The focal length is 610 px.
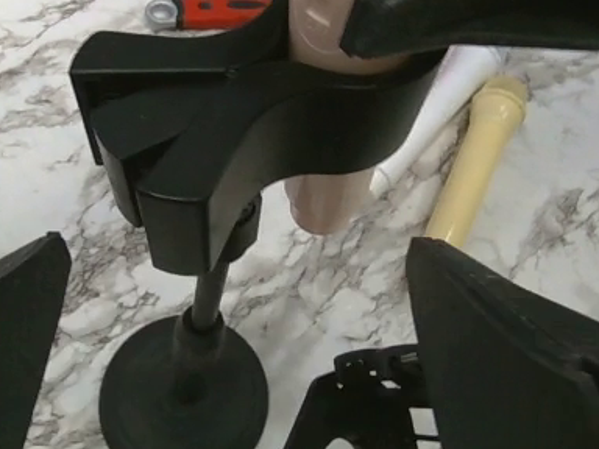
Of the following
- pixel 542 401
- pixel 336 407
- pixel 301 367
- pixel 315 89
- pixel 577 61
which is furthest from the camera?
pixel 577 61

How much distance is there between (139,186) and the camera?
123 millimetres

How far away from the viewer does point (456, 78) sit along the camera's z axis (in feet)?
1.83

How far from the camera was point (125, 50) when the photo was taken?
14.3 cm

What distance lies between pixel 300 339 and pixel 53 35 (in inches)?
13.28

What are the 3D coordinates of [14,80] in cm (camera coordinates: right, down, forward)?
(-23.7, -12.0, 48.7)

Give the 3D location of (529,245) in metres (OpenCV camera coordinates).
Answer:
(0.198, 0.017, 0.539)

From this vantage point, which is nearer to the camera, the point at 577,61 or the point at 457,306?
the point at 457,306

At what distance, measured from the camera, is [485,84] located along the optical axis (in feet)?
1.85

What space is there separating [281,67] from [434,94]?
0.43 meters

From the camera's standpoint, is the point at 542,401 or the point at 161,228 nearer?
the point at 542,401

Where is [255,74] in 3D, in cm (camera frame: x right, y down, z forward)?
(-1.0, -3.5, 13.9)

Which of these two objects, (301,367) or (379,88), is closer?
(379,88)

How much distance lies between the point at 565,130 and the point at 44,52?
1.643ft

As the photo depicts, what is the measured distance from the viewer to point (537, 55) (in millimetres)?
658

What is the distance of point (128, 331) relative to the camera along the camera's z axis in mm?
422

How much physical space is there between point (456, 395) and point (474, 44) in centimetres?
7.3

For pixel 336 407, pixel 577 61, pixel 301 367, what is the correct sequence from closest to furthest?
pixel 336 407 → pixel 301 367 → pixel 577 61

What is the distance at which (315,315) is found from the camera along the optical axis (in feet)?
1.51

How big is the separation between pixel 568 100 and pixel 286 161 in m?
0.57

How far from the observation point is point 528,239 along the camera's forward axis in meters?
0.54

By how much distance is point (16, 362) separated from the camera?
0.12m

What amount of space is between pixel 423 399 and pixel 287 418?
0.22 m
